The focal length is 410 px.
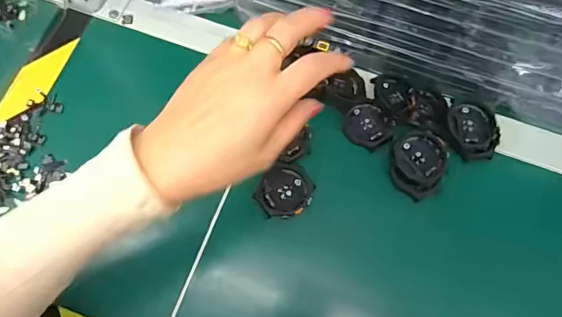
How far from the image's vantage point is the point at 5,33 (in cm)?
45.0

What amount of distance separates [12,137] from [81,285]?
0.564 feet

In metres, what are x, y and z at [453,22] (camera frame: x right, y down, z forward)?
(0.150, -0.116, 0.363)

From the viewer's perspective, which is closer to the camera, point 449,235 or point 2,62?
point 2,62

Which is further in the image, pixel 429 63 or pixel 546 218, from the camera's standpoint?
pixel 546 218

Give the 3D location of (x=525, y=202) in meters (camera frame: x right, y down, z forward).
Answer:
(0.400, 0.072, 0.657)

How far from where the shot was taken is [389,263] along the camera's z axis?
0.90 meters

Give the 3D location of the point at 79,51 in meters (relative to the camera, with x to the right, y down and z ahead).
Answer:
(-0.215, -0.113, 0.452)

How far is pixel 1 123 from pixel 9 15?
13.2 cm

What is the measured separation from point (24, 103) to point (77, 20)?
0.358 feet

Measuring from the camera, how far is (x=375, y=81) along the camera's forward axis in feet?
1.35

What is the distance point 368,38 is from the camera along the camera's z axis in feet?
1.38

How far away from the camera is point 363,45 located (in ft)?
1.40

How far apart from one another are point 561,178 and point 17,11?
0.74m

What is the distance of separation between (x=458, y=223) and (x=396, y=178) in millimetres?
470

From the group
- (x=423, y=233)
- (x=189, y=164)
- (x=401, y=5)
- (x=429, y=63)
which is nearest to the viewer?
(x=189, y=164)

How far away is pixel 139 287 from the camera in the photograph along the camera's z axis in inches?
19.32

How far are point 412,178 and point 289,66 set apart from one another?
0.19 m

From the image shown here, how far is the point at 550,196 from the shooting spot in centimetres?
61.5

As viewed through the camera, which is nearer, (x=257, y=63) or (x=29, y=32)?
(x=257, y=63)

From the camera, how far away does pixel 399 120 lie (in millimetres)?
405

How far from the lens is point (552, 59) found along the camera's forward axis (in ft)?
1.16

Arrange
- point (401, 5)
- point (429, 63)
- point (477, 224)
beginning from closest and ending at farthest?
point (401, 5)
point (429, 63)
point (477, 224)
